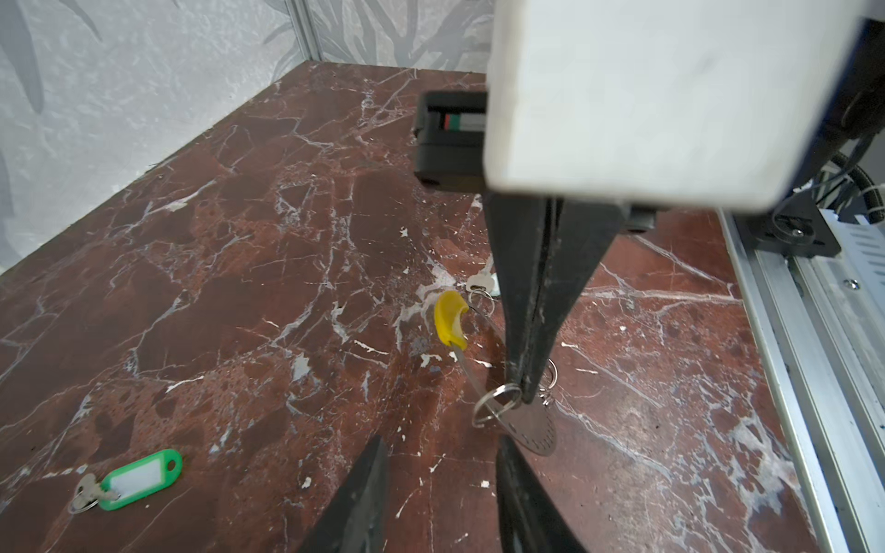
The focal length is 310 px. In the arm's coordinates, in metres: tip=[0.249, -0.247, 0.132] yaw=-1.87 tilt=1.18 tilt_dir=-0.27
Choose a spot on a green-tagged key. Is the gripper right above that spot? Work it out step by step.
Green-tagged key: pixel (138, 478)
Going straight down, the gripper lands at: (456, 508)
Gap right in the picture ~ -0.205 m
Gap up in the picture ~ 0.019 m
Picture right, in the arm's axes = (cos(yaw), sin(yaw)) = (cos(-1.87), sin(-1.87)) = (-0.295, -0.956)
Picture up, in the arm's axes = (-sin(yaw), cos(yaw)) = (0.956, -0.295)
Move = gap right * picture right + gap up * picture up = -0.205 * (-0.295, -0.956) + 0.019 * (0.956, -0.295) = (0.079, 0.190) m
New position = tip + move = (0.249, -0.247) + (0.079, 0.190) = (0.328, -0.057) m
Distance to move = sqrt(0.079**2 + 0.190**2) = 0.206 m
Lined up (within 0.02 m)? 0.206 >= 0.02, so no
